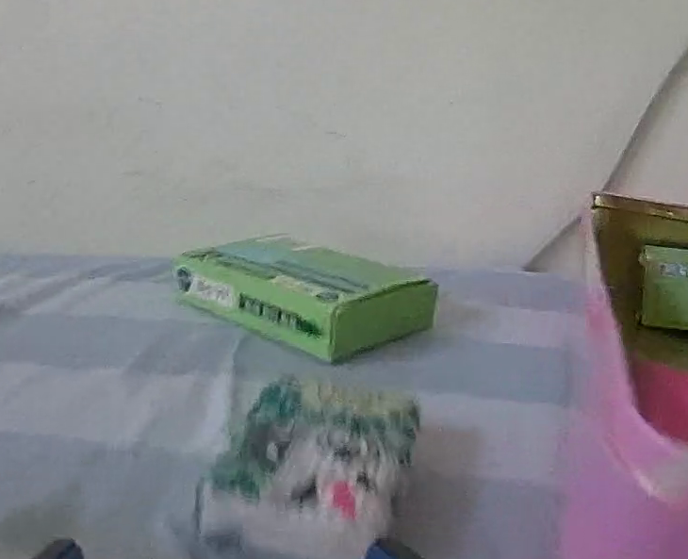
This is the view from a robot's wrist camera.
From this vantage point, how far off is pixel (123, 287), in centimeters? About 41.7 centimeters from the camera.
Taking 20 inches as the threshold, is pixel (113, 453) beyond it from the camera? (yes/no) No
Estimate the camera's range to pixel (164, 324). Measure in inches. Roughly 14.3 inches from the viewpoint.
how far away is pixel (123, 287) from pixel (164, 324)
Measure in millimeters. 70 millimeters or so.
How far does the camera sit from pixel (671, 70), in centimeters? Roughly 43.3 centimeters.
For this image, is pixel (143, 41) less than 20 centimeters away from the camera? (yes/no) No
